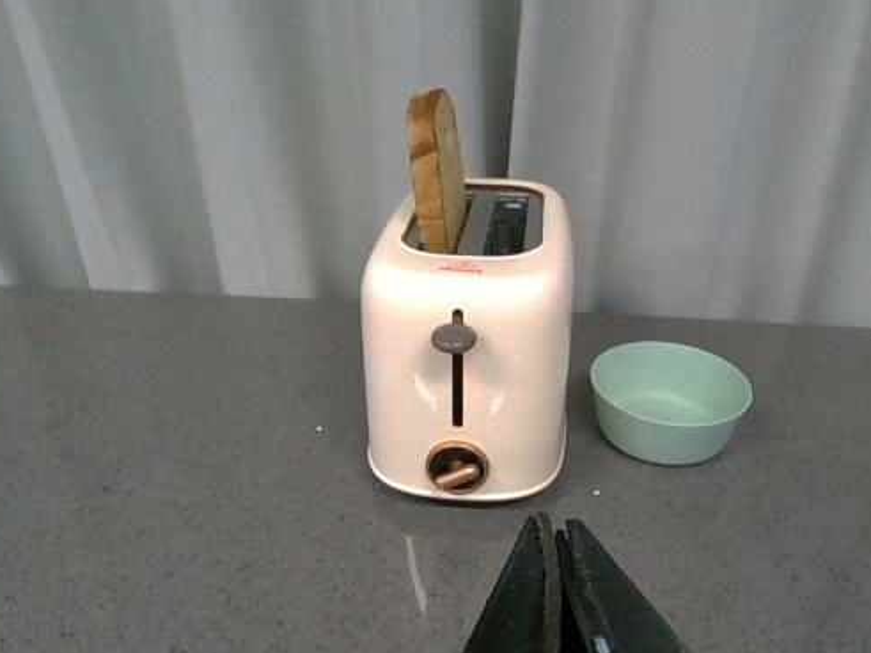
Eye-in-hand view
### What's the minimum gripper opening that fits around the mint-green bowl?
11.4 cm

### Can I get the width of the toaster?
12.1 cm

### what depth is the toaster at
39.2 cm

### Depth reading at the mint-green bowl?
58.7 cm

